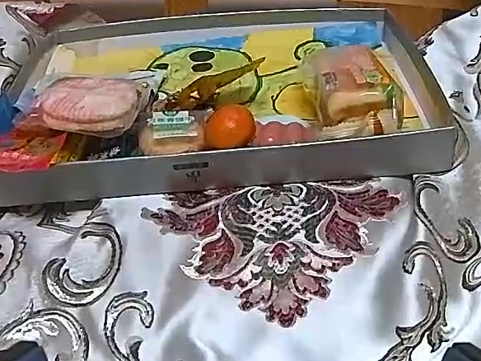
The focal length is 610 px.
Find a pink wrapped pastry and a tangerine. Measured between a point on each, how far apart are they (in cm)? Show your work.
Pink wrapped pastry: pixel (86, 106), depth ≈ 42.4 cm
Tangerine: pixel (231, 127), depth ≈ 39.7 cm
Offset in the image plane ≈ 10.6 cm
Depth offset = 42.4 − 39.7 = 2.7 cm
Distance = √(offset in the image plane² + depth offset²) = √(10.6² + 2.7²) = 10.9 cm
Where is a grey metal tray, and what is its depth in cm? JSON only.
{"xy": [321, 160], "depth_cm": 40.8}
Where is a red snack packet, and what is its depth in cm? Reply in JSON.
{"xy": [21, 152], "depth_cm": 42.5}
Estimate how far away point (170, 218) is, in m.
0.396
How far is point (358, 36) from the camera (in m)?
0.593
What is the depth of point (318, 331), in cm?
34.0
